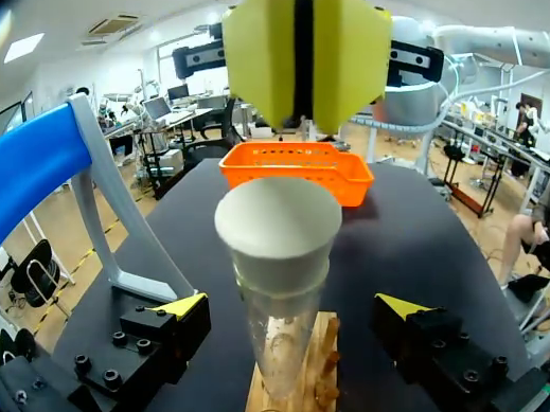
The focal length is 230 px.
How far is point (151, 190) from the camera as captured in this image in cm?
229.5

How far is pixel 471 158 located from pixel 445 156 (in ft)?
2.294

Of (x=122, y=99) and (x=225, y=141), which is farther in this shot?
(x=122, y=99)

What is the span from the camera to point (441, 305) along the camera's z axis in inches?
8.77

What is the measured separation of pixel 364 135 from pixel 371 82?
417.1 centimetres

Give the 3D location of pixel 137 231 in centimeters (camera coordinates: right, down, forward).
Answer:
(-14.0, 2.4, 19.7)

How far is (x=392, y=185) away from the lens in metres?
0.507

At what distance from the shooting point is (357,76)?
6.6cm

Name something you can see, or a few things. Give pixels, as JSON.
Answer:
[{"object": "test tube", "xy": [281, 343]}, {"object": "white tapered stopper", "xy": [279, 228]}]

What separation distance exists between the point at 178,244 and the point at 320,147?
1.217 feet

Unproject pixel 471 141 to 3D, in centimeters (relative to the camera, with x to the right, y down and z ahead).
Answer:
(353.0, -124.6, 281.0)

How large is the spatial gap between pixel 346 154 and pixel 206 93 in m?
5.364

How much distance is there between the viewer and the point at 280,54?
6.6 cm

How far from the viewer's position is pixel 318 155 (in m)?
0.519

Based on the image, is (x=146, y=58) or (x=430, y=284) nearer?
(x=430, y=284)

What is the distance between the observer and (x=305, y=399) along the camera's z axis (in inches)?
5.77

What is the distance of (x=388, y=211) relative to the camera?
41.6 centimetres

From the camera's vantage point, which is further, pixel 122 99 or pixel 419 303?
pixel 122 99
